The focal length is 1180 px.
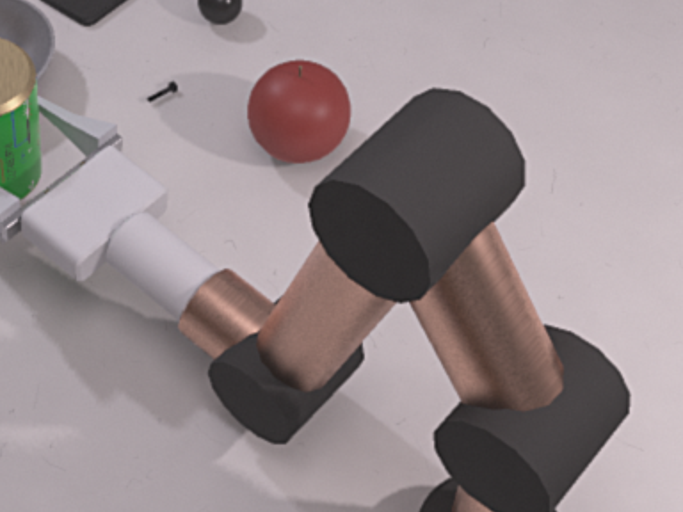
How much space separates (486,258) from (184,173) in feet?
1.422

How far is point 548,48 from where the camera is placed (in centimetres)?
103.4

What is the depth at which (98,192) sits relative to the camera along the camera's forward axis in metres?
0.791

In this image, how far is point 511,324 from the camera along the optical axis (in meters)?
0.558

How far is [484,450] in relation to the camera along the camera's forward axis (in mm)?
581

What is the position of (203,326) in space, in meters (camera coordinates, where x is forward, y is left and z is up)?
(0.748, 0.088, -0.045)

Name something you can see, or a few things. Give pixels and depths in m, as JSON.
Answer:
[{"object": "ball", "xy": [219, 0], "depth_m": 1.007}]

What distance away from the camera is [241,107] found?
0.976 m

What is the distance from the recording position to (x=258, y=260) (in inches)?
34.61

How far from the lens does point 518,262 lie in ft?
2.918

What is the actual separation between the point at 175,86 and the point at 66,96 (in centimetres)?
9.2

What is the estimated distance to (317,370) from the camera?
690 mm

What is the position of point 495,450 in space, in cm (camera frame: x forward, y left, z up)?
(57.4, -7.4, -9.4)
